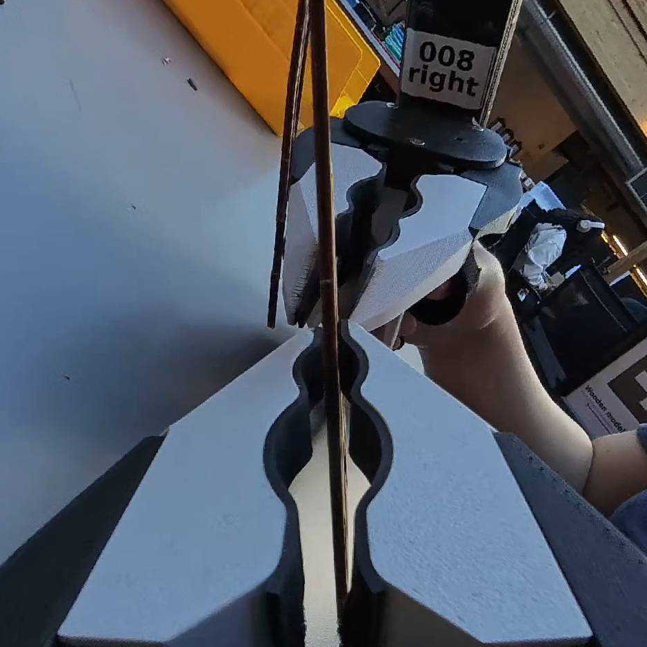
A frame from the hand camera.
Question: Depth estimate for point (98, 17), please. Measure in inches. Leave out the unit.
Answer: 14.5

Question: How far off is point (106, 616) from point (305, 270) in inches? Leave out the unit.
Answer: 4.5

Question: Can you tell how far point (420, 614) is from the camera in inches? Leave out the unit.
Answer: 2.5

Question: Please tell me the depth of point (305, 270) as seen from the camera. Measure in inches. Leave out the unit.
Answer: 6.5

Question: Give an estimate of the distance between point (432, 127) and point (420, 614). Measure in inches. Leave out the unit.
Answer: 9.0

